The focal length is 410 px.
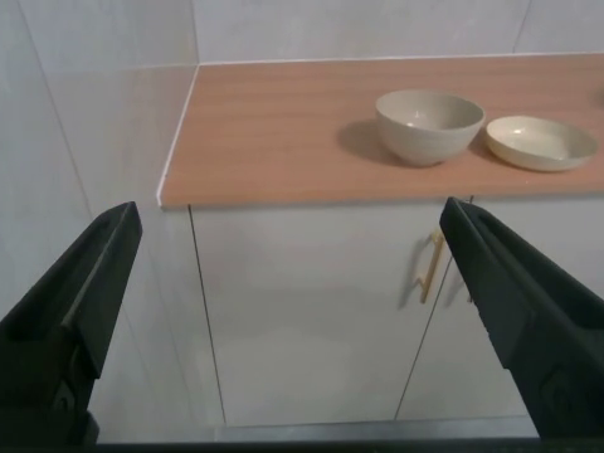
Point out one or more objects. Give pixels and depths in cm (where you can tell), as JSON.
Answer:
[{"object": "cream bowl", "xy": [428, 125]}, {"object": "shallow cream dish", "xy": [541, 141], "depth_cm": 64.1}]

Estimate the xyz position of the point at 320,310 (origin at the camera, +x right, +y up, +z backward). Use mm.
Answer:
(28, -137, -677)

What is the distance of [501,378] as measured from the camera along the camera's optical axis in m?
0.875

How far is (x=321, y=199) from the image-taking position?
51.7 centimetres

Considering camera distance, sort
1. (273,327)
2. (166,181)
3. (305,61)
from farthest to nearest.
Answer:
(305,61) > (273,327) > (166,181)

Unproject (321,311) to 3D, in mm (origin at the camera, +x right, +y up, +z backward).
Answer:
(30, -140, -680)

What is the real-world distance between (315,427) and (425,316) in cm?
46.1

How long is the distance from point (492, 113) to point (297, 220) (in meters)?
0.438

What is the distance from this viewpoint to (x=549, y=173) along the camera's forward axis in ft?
1.894

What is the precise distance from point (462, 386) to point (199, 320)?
1.911 feet

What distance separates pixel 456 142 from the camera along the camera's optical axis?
1.752 ft

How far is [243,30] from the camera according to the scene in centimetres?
90.5

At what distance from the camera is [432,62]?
3.202ft

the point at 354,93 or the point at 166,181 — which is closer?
the point at 166,181

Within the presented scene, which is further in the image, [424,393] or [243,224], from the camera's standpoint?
[424,393]

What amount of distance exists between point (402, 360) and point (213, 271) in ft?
1.403

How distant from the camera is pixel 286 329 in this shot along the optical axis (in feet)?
2.296

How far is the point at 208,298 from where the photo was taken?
62.9 centimetres
